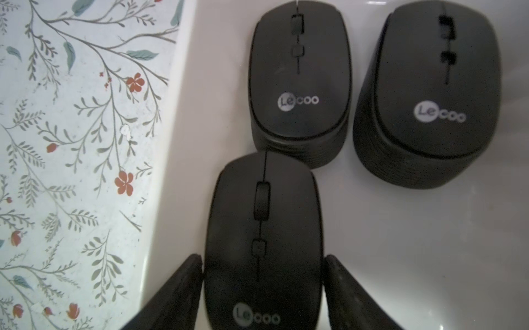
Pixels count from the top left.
**If this photo were mirrored left to right, would the white logo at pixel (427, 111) end up on the right half?**
No

**If this photo were mirrored horizontally, which would appear on the left, the black mouse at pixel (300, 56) or the white logo?**
The white logo

**Ranked by vertical place in the image, with rank 1 nearest the top edge, which of the white logo or the black mouse has the lower-numbered rank?**
The black mouse

